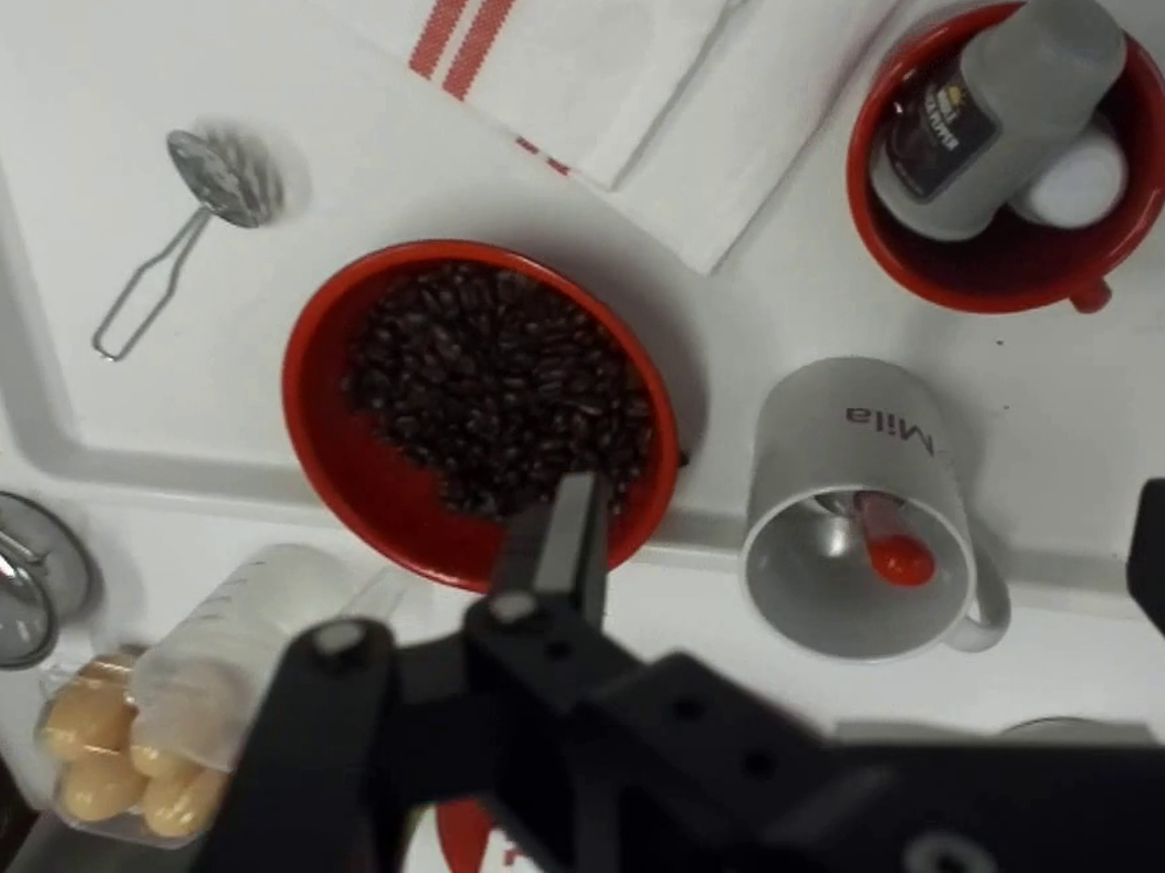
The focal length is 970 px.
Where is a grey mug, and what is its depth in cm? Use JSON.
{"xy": [852, 437], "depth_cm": 34.8}
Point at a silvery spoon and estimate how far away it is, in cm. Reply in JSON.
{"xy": [211, 176], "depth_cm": 40.4}
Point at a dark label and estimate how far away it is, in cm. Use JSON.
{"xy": [943, 134], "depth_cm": 26.6}
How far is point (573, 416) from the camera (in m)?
0.412
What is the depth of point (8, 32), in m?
0.397
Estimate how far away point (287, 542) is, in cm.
50.5
